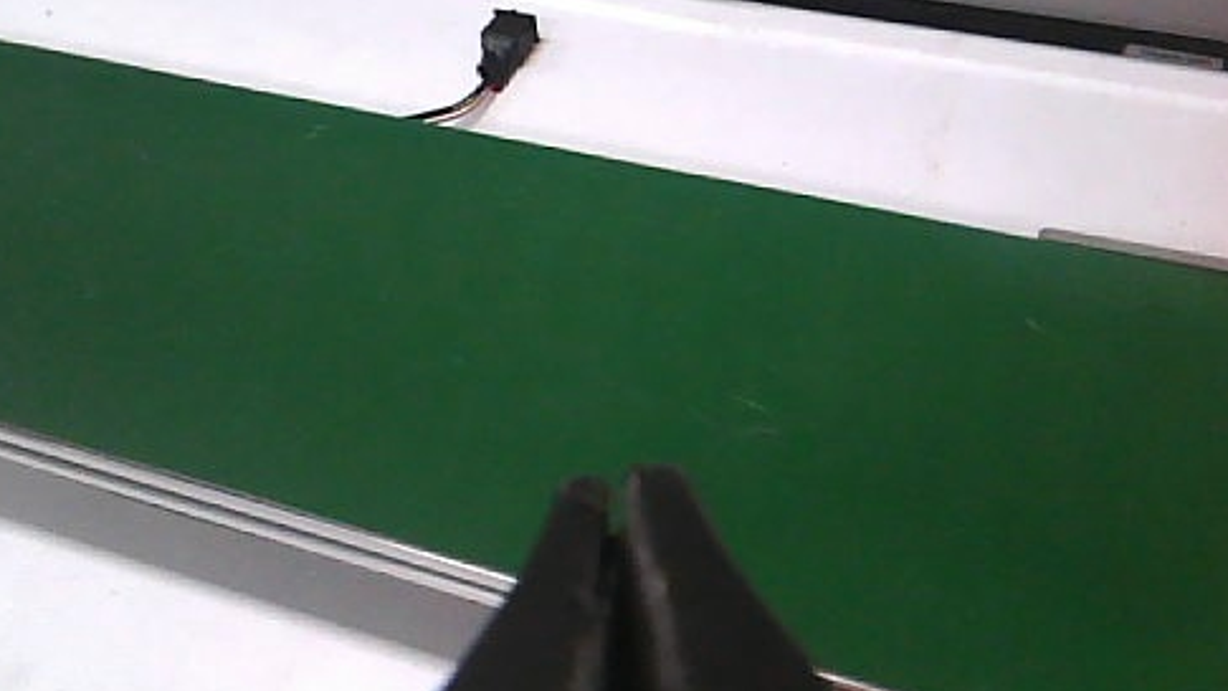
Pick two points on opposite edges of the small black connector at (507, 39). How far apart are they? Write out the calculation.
Real size ≈ 3.8 cm
Edges: (481, 80), (526, 12)
Apparent size = √((526 − 481)² + (80 − 12)²) = 82 px
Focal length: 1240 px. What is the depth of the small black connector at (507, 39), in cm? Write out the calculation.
Depth = focal length × real size ÷ apparent size = 1240 × 3.8 ÷ 82 = 57.5 cm
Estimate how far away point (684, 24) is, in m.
0.57
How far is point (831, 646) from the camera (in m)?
0.30
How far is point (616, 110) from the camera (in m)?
0.53
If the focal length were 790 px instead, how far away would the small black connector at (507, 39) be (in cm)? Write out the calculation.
Depth = focal length × real size ÷ apparent size = 790 × 3.8 ÷ 82 = 36.6 cm
